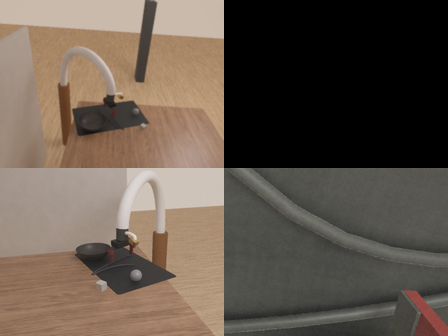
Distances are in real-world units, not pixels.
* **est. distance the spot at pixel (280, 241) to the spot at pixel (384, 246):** 0.048 metres
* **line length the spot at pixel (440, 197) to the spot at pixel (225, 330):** 0.123 metres
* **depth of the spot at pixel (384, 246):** 0.123 metres
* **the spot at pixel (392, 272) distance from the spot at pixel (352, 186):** 0.051 metres
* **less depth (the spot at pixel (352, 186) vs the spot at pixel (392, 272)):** the spot at pixel (352, 186)
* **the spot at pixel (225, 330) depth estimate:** 0.127 metres
